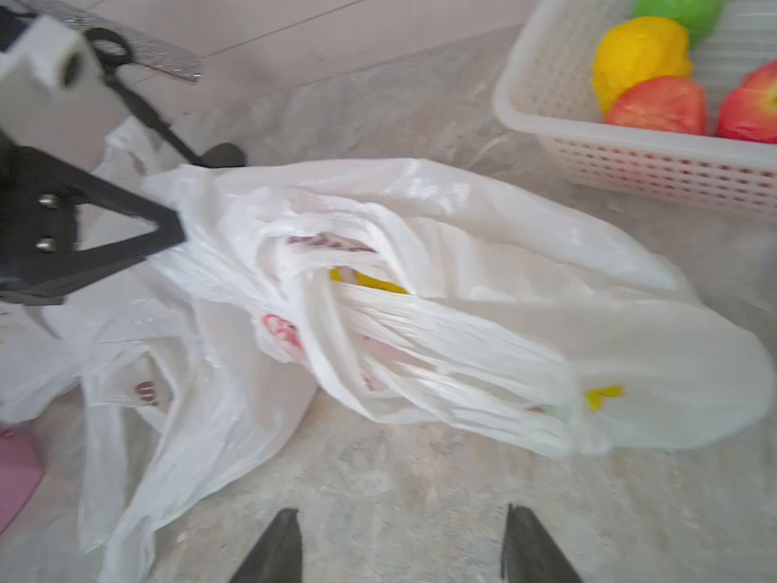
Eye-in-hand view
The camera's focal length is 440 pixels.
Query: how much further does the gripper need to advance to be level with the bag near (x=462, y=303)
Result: ~119 mm.
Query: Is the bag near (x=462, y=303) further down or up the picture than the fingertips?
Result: Up.
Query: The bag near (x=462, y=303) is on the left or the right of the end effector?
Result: Right.
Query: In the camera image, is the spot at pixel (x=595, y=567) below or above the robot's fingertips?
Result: Below.
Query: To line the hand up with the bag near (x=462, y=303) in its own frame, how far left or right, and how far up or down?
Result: Right by 25 mm, then down by 23 mm.
